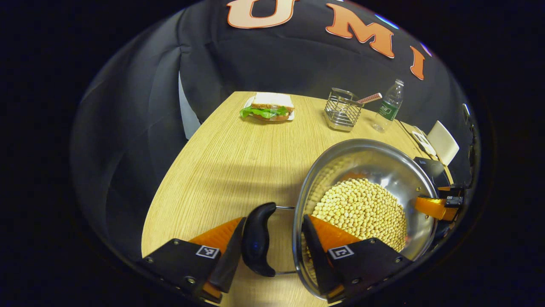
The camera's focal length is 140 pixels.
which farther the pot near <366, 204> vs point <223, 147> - point <223, 147>
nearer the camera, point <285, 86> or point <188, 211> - point <188, 211>
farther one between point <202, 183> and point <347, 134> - point <347, 134>
